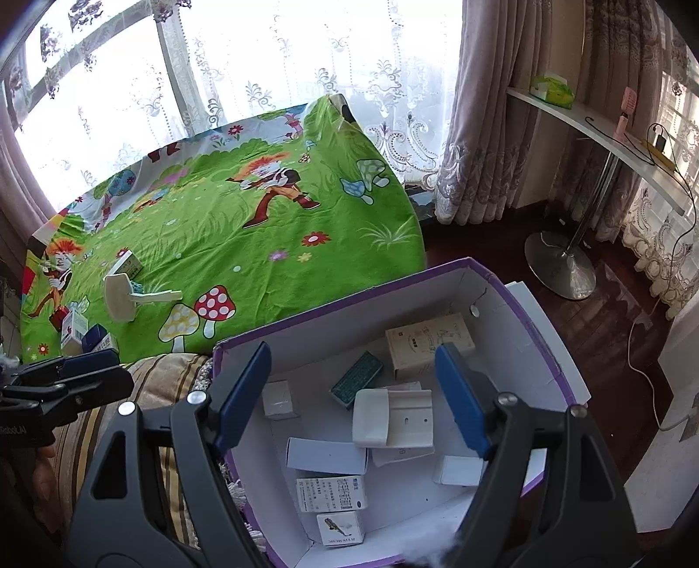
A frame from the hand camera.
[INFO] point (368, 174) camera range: 37cm
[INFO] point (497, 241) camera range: 114cm
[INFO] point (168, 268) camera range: 33cm
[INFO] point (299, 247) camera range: 34cm
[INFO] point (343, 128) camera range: 40cm
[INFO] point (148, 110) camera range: 53cm
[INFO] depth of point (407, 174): 107cm
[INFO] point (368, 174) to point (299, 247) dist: 15cm
